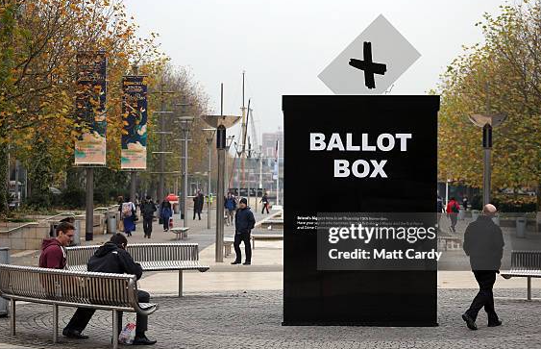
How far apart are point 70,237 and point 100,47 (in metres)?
23.6

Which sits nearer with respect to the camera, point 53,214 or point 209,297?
point 209,297

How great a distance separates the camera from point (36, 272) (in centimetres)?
1339

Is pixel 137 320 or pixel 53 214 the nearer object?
pixel 137 320

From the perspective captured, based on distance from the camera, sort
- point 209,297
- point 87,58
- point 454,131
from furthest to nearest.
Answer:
point 454,131, point 87,58, point 209,297

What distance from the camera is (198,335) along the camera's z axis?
13.9 m

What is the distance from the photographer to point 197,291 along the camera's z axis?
19.9m

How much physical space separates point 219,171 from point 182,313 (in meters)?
11.9

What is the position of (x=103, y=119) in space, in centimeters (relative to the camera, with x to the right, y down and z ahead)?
(-527, -172, 3413)

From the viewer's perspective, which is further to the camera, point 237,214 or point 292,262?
point 237,214

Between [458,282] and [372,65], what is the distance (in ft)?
29.3

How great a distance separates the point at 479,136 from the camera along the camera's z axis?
53.5 meters

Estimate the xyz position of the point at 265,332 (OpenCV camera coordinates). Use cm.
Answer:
(-6, 206, 1418)

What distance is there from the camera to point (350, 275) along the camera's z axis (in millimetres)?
14611

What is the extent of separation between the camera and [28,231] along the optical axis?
1284 inches

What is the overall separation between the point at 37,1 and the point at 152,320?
22.5 meters

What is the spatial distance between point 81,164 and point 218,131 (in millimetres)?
8675

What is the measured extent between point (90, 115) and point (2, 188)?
3.75 meters

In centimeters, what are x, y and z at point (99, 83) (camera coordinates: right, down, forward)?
(-533, -284, 3376)

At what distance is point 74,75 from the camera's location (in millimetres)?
34195

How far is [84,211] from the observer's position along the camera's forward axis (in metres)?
48.4

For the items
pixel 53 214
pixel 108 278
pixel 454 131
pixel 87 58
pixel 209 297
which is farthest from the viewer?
pixel 454 131

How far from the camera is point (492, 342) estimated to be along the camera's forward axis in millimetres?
13235
